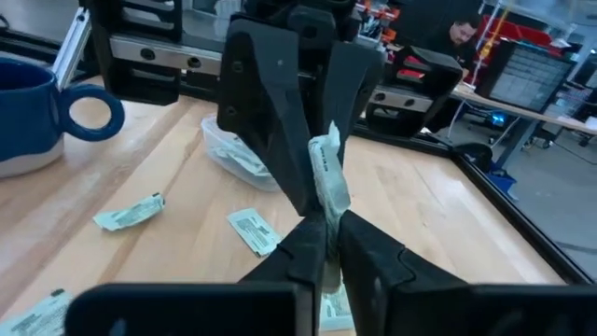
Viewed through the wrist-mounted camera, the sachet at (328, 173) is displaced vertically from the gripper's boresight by 17 millimetres up.
